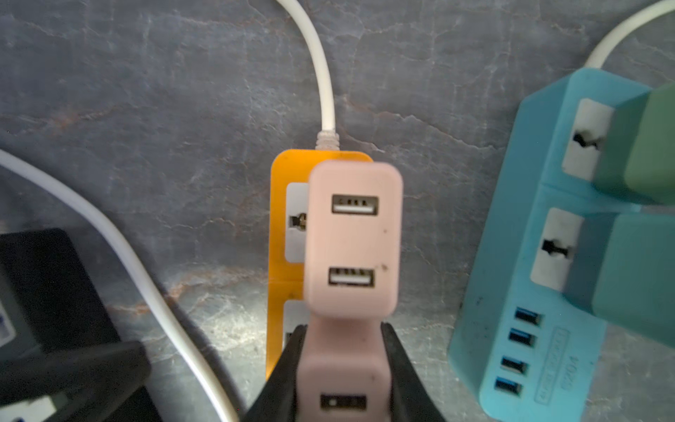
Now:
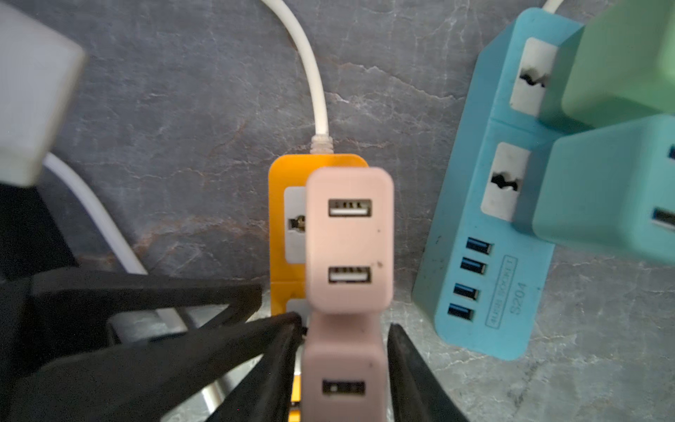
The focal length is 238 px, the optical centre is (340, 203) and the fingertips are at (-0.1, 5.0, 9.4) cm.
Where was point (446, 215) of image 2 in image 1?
[488, 275]
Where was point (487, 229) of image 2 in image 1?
[537, 298]
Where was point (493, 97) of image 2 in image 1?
[543, 160]
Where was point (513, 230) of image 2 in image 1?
[564, 301]
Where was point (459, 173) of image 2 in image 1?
[502, 231]
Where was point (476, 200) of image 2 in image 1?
[526, 269]
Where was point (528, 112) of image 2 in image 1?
[582, 176]
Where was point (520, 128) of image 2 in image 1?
[573, 194]
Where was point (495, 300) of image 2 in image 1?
[544, 375]
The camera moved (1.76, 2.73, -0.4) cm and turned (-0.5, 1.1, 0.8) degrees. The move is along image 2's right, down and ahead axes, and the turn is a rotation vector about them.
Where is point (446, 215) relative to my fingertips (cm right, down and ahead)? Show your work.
Same point in image 1: (488, 275)
Lens distortion: small
With the camera's turn undone = (488, 275) rotated by (0.5, -1.1, -0.8) degrees = (482, 270)
Parallax in y = 270 - 215 = 55 px
Pixels from centre = 270 - 203 = 67 px
Depth = (focal length · move down - pixels from centre · move ahead) / parallax = (238 · 2.73 - 67 · (-0.4)) / 55 = (649.74 - (-26.8)) / 55 = 676.54 / 55 = 12.3 cm
Right of the camera = (x - centre x) · depth / focal length = (446 - 340) · 12.3 / 238 = 5.5 cm
Down from the camera = (y - centre y) · depth / focal length = (215 - 203) · 12.3 / 238 = 0.6 cm
From the fingertips = (right, down, depth) - fingertips = (5.5, 0.6, 12.3) - (-0.1, 5.0, 9.4) = (5.6, -4.4, 2.9) cm
Between the fingers? no
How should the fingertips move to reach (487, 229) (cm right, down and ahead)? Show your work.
Same point in image 1: (537, 298)
Lens distortion: small
With the camera's turn undone = (537, 298) rotated by (0.5, -1.1, -0.8) degrees = (530, 291)
Parallax in y = 291 - 229 = 62 px
Pixels from centre = 291 - 203 = 88 px
Depth = (focal length · move down - pixels from centre · move ahead) / parallax = (238 · 2.73 - 88 · (-0.4)) / 62 = (649.74 - (-35.2)) / 62 = 684.94 / 62 = 11.0 cm
Right of the camera = (x - centre x) · depth / focal length = (487 - 340) · 11.0 / 238 = 6.8 cm
Down from the camera = (y - centre y) · depth / focal length = (229 - 203) · 11.0 / 238 = 1.2 cm
From the fingertips = (right, down, depth) - fingertips = (6.8, 1.2, 11.0) - (-0.1, 5.0, 9.4) = (6.9, -3.8, 1.6) cm
Between the fingers? no
